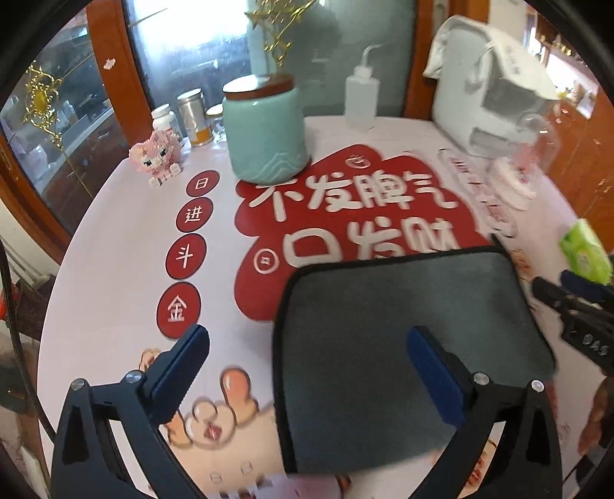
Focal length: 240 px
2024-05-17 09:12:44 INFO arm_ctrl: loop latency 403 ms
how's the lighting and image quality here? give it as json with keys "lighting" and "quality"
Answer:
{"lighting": "bright enough to see everything, with some glare on the glass", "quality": "a bit soft, but main objects are clear"}
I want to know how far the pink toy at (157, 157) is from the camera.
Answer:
300mm
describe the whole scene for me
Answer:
a pale pink table with red and white chinese lettering and cartoon prints has a dark grey mat with a black border on it. a teal jar with a brown lid, a pink toy and some small bottles sit toward the back, near wood-framed glass. black gripper fingers with blue pads reach in from the bottom, and part of another gripper shows on the right.
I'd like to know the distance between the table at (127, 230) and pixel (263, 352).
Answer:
278mm
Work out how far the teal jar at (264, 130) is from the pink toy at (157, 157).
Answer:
202mm
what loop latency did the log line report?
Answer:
the loop latency was 403 ms.
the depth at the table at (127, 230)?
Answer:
280mm
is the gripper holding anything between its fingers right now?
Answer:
no, nothing's gripped
